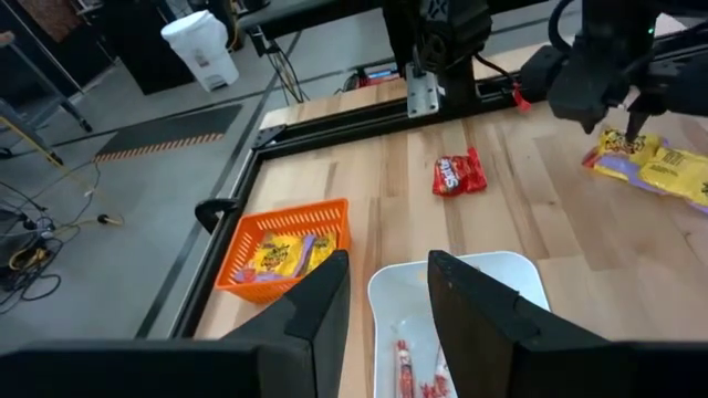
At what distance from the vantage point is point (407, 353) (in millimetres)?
333

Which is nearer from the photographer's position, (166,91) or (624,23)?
(624,23)

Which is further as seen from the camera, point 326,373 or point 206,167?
point 206,167

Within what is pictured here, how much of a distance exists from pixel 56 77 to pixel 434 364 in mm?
5488

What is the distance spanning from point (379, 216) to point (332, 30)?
3.577 m

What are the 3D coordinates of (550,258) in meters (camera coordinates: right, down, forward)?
(0.199, 0.058, 0.368)

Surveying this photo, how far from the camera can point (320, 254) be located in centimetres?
44.5

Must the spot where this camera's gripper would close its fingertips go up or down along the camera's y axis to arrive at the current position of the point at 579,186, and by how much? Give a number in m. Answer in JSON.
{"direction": "up", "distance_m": 0.038}

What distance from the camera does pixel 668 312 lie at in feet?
0.989

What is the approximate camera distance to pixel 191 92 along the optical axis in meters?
3.651

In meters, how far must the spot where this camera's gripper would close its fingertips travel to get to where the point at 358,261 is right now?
0.336

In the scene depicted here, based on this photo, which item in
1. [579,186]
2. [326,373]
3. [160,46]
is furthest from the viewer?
[160,46]

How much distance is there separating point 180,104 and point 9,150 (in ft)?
6.669

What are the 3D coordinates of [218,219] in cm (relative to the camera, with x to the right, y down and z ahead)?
(-22.7, 2.8, 58.5)

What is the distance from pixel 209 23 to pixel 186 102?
2.549 ft

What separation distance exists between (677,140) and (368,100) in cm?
46.1

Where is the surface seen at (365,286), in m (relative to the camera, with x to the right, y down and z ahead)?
(0.010, 0.097, 0.413)

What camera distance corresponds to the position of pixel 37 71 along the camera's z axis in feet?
11.043

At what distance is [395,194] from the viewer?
502mm

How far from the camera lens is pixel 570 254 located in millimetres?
363

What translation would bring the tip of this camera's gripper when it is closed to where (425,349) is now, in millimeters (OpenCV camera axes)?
(54, 120, 227)

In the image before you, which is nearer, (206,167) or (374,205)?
(374,205)

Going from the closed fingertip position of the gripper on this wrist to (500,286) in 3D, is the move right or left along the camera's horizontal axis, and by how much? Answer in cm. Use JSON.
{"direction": "right", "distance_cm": 2.2}

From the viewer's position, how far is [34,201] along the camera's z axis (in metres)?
2.989

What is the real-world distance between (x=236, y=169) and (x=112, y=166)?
1441mm

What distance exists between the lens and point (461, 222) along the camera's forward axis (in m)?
0.433

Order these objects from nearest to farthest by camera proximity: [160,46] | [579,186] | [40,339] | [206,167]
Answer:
[579,186] < [40,339] < [206,167] < [160,46]
